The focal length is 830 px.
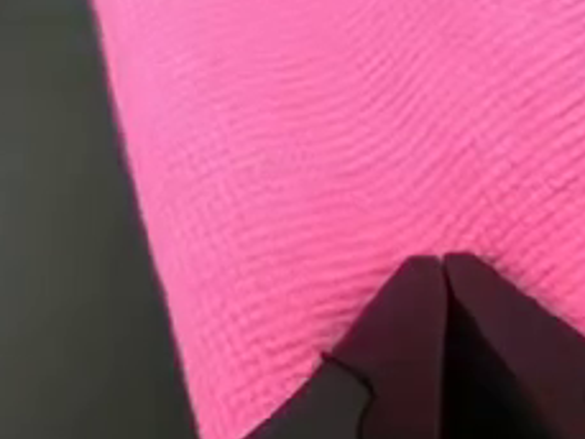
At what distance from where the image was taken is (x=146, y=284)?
0.440 ft

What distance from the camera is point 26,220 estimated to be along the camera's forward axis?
150 millimetres

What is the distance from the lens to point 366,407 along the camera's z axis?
0.220 feet

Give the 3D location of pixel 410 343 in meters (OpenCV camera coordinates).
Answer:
(0.011, 0.012, 0.079)

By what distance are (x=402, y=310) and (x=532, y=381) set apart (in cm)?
2.0

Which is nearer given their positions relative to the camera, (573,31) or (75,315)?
(573,31)

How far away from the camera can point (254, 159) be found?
0.404ft

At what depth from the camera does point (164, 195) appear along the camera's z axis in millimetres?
126

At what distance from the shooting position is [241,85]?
5.09 inches

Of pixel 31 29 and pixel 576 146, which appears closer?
pixel 576 146

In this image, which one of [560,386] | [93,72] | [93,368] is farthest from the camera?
[93,72]

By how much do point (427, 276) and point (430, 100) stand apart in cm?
3.1

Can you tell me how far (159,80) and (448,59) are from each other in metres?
0.047

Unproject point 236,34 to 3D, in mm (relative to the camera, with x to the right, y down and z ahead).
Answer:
(-9, -30, 134)

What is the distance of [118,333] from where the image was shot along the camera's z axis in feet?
0.437

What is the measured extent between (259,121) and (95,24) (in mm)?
54

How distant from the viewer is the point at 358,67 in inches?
4.88

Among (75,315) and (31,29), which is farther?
(31,29)

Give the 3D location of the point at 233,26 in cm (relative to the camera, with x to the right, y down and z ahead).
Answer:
(-0.9, -3.2, 13.5)

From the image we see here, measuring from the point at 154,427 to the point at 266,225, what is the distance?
3.4 centimetres

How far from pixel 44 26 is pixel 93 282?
0.059 metres

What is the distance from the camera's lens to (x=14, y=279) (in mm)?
146

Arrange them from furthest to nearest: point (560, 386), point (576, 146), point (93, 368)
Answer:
point (93, 368), point (576, 146), point (560, 386)
